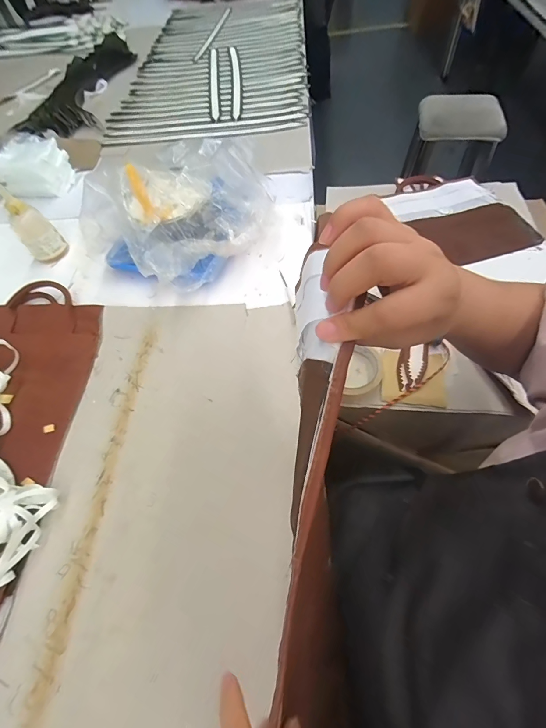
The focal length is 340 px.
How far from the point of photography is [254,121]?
0.943m

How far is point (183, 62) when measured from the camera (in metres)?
1.224

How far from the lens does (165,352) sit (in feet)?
1.792

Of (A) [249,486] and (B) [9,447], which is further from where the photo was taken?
(B) [9,447]

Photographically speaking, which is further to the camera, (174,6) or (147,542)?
(174,6)

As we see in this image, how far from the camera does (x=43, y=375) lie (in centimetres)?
53.8

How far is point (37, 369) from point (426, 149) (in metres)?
2.031

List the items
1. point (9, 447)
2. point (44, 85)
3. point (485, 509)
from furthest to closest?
point (44, 85), point (9, 447), point (485, 509)

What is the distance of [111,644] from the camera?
0.359m

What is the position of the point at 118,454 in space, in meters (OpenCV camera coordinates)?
(-0.212, 0.124, 0.471)

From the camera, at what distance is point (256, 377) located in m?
0.512

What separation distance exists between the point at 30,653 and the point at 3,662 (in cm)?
2.8

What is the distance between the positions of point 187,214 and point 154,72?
1066mm

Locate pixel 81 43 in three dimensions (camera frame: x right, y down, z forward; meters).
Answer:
(-0.777, -1.304, 1.398)

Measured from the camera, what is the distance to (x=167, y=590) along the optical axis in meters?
0.376

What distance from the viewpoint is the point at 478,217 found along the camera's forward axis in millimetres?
651

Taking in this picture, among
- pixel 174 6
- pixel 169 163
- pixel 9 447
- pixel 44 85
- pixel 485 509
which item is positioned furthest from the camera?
pixel 174 6

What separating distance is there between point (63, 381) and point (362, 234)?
20.31 inches

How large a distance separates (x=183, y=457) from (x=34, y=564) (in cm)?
20.3

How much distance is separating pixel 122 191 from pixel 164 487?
42.7cm

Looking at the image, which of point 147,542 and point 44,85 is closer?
point 147,542

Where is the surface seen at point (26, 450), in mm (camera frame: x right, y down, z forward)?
(-340, 119, 475)

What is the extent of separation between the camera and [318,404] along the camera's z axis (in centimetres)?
20.9
